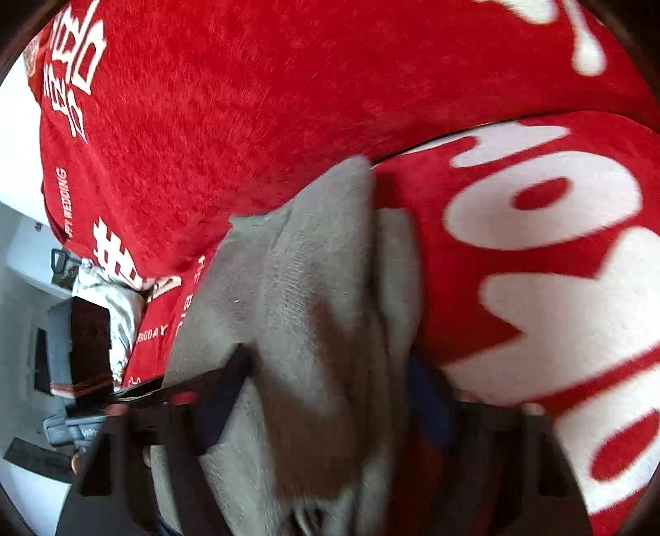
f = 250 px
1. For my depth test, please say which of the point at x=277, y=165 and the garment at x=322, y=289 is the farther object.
The point at x=277, y=165
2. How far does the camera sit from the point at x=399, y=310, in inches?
4.5 in
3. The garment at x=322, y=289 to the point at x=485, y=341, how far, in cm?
7.8 cm
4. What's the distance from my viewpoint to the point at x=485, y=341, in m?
0.092 m
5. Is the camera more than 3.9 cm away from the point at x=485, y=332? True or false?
True
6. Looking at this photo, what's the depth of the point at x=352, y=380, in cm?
9.8 cm
